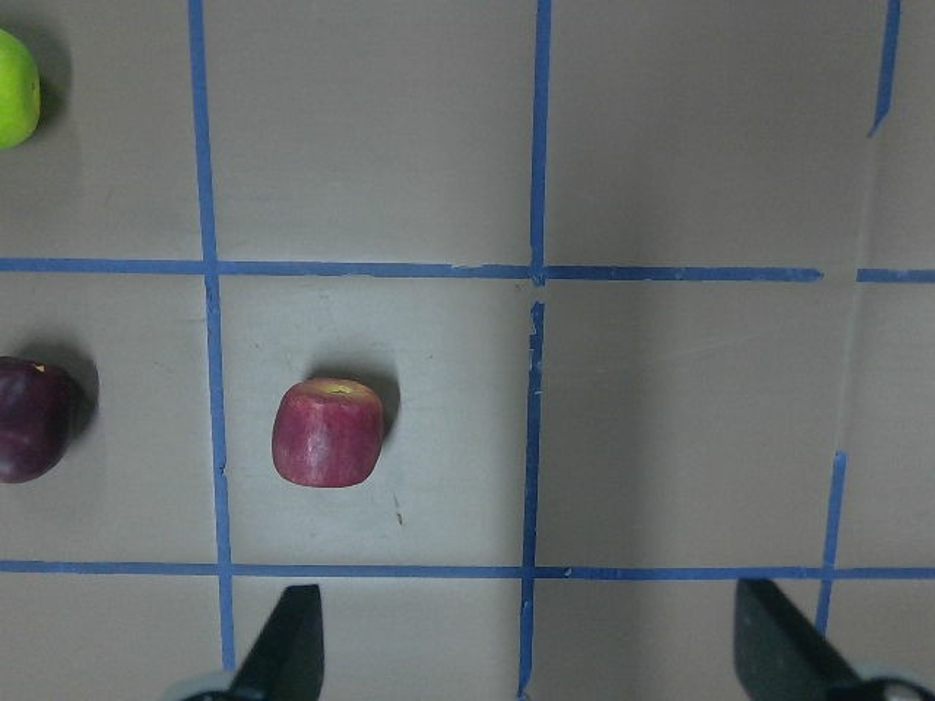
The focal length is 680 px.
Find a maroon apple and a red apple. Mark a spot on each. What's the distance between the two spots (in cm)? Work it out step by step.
Maroon apple: pixel (29, 419), depth ≈ 46.8 cm
Red apple: pixel (330, 433), depth ≈ 45.1 cm
Gap across the image ≈ 21.1 cm
Depth gap = 46.8 - 45.1 = 1.7 cm
Straight-line distance = √(gap across the image² + depth gap²) = √(21.1² + 1.7²) = 21.2 cm
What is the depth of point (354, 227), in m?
0.490
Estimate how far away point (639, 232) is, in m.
0.493
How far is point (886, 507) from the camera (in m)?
0.541
